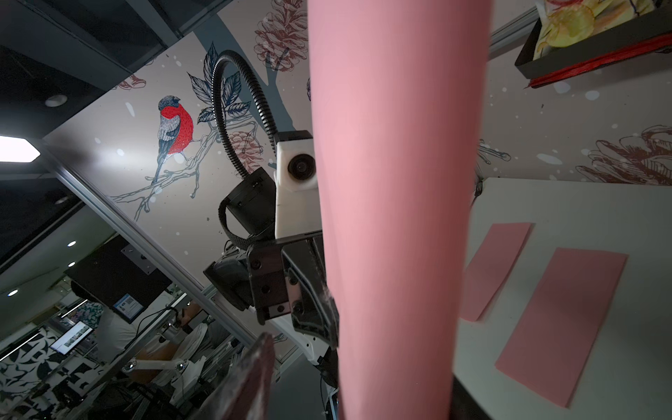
(1) Estimate the distance from the camera to the spot at pixel <593, 286>. Use centimeters. Format: JSON
Solution: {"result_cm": 44.2}
(2) Estimate the distance from the camera to the spot at pixel <167, 253>. Use centimeters. Format: JSON
Solution: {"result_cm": 73.5}
(3) Estimate the distance from the camera to the spot at pixel <167, 257>. Use centimeters. Format: JSON
Solution: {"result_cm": 73.2}
(4) Estimate the distance from the camera to the spot at pixel <549, 237>. Use centimeters. Format: JSON
Solution: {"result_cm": 56.8}
(5) Estimate the distance from the camera to the spot at pixel <561, 390>. Use centimeters. Format: JSON
Solution: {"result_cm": 36.8}
(6) Estimate the distance from the camera to the spot at pixel <575, 323>. Use centimeters. Format: JSON
Solution: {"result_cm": 41.9}
(7) From the camera, how far is the spot at pixel <552, 279>? Use centimeters. Format: JSON
Solution: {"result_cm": 49.4}
